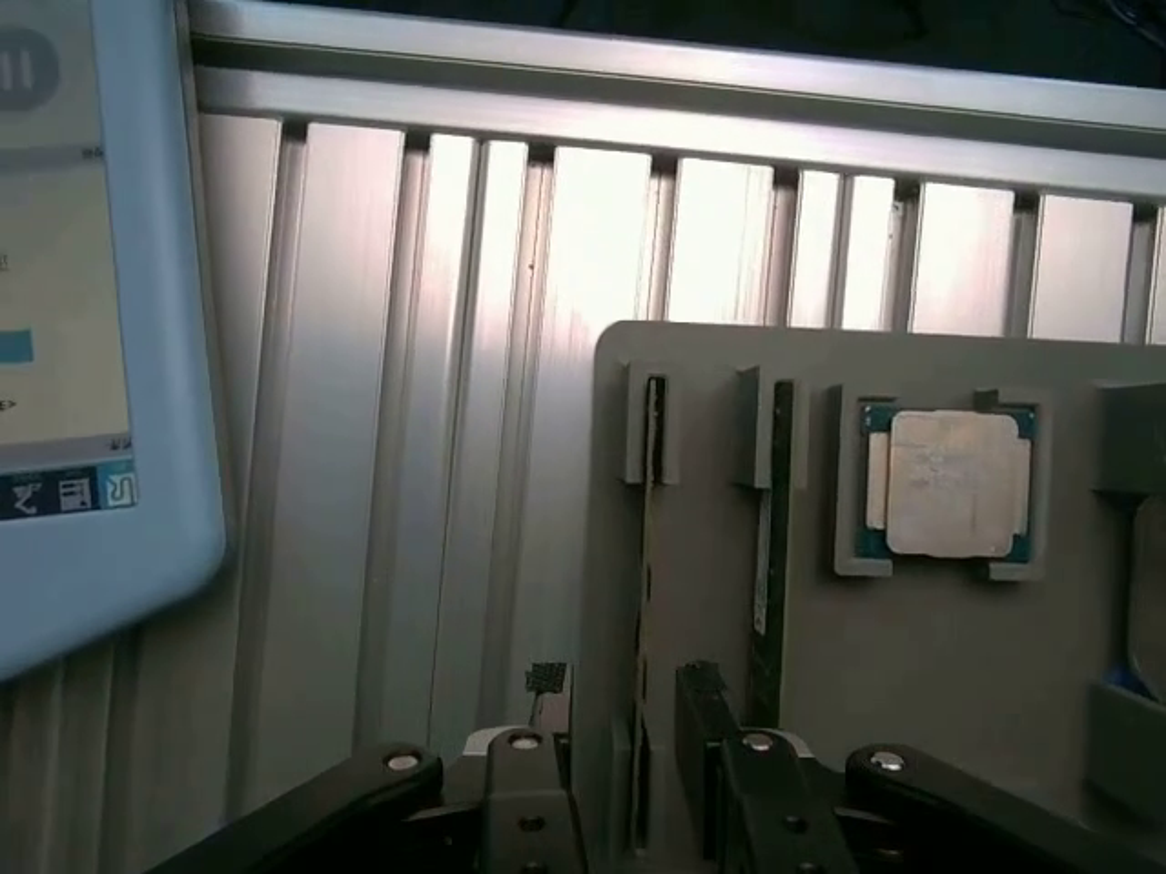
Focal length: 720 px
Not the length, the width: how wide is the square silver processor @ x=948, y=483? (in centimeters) 4 cm
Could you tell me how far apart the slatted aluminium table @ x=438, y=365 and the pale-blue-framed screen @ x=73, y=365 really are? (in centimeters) 10 cm
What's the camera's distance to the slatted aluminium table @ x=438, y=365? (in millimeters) 229 mm
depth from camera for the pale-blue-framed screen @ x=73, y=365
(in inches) 8 in
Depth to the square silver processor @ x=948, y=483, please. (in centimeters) 21 cm
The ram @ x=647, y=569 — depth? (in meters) 0.22 m
